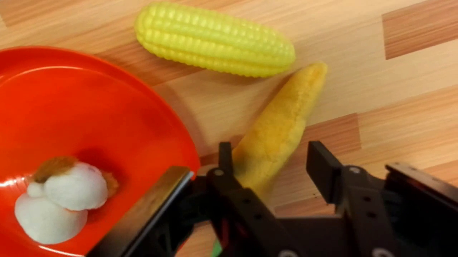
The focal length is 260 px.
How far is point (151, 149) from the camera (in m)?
0.19
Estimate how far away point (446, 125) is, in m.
0.18
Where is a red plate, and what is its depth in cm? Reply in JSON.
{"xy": [107, 107], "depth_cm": 18.0}
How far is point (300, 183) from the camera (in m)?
0.20
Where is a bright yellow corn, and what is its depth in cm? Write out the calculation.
Pixel: (215, 39)
Opposite edges: (135, 22), (295, 59)
Span in pixels = sqrt((295 - 135)^2 + (59 - 22)^2) = 164 px
Real span ≈ 9.1 cm
Distance from the camera = focal length * real span / span in pixels = 260 * 9.1 / 164 = 14.4 cm
